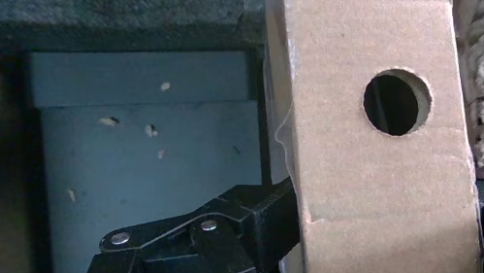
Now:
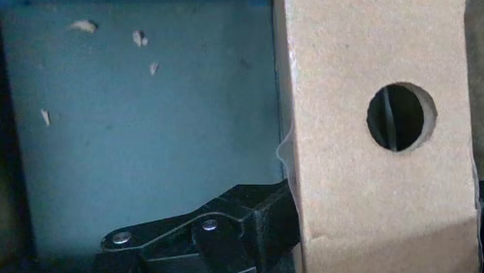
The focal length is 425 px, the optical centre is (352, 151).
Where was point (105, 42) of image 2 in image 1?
[123, 134]
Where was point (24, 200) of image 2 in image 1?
[48, 263]
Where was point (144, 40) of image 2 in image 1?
[154, 132]
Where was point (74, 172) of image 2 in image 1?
[91, 239]
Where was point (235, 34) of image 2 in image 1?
[228, 126]
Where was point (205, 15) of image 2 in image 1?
[204, 111]
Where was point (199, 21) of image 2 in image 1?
[199, 116]
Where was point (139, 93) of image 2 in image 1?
[148, 174]
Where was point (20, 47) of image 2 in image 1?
[55, 139]
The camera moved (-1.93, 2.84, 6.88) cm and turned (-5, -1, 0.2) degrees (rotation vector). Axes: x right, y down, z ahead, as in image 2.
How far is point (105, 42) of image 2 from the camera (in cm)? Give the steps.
Match in image 1: (123, 134)
Lens distortion: small
With the camera's turn undone = (123, 134) rotated by (5, 1, -0.2) degrees = (131, 98)
Shift in y = 98 - 42 = 56 px
Pixels from centre = 98 - 151 = -53 px
Depth = (focal length * move down - pixels from centre * move ahead) / shift = (425 * 2.84 - (-53) * 6.88) / 56 = (1207 - (-364.64)) / 56 = 1571.64 / 56 = 28.1 cm
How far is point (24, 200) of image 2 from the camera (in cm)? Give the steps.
Match in image 1: (48, 263)
Lens distortion: small
With the camera's turn undone = (48, 263) rotated by (5, 1, -0.2) degrees = (65, 224)
Shift in x = 65 - 24 = 41 px
Pixels from centre = 65 - 352 = -287 px
Depth = (focal length * move right - pixels from centre * move ahead) / shift = (425 * (-1.93) - (-287) * 6.88) / 41 = (-820.25 - (-1974.56)) / 41 = 1154.31 / 41 = 28.2 cm
